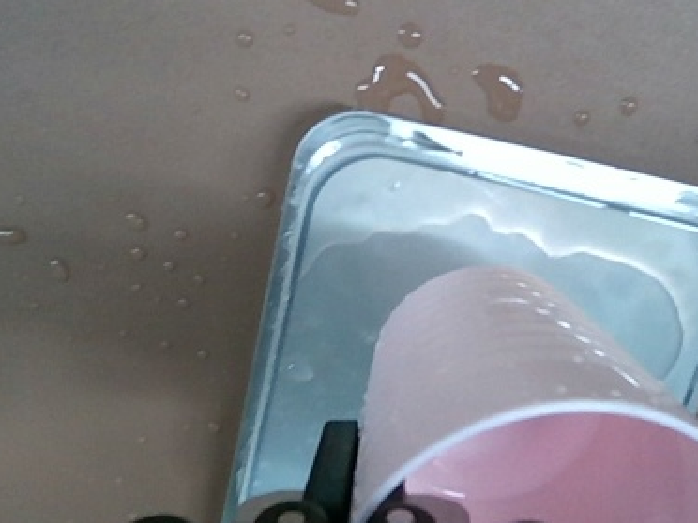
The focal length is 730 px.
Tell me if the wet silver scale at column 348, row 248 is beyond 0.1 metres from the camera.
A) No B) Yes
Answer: B
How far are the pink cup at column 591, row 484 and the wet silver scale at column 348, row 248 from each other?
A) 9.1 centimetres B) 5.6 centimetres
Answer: A
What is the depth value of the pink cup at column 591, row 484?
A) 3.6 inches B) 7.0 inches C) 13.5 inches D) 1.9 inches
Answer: B
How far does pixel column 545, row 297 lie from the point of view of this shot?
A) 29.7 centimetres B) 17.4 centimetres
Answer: B
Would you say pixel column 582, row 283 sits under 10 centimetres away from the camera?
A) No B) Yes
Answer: A
